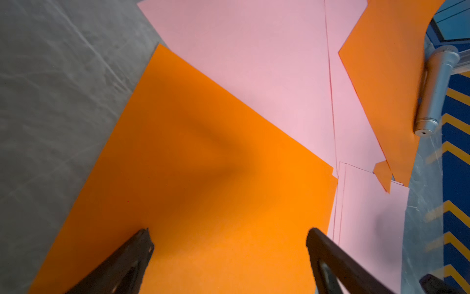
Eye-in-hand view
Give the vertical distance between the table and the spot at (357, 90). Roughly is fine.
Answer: 0 cm
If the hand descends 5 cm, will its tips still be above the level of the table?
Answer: no
